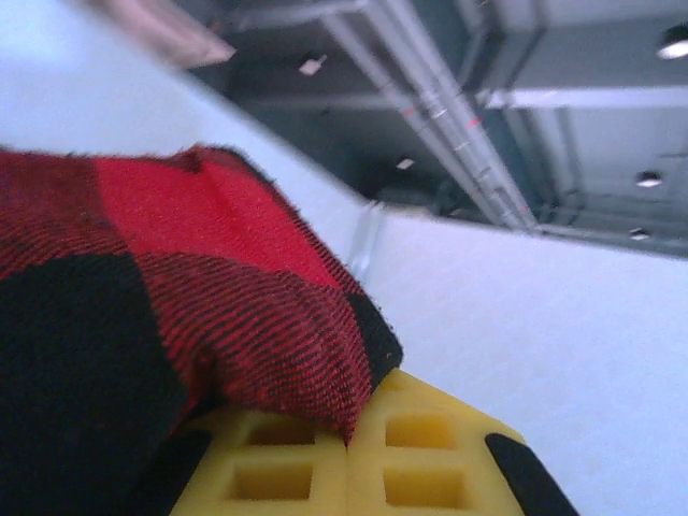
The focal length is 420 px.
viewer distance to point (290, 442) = 6.9 cm
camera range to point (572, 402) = 60.3 cm
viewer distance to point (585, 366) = 60.7 cm
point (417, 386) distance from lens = 8.0 cm
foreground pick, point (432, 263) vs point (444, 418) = point (444, 418)
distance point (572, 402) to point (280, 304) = 67.3 cm
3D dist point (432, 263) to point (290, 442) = 73.9 cm
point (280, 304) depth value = 6.1 cm
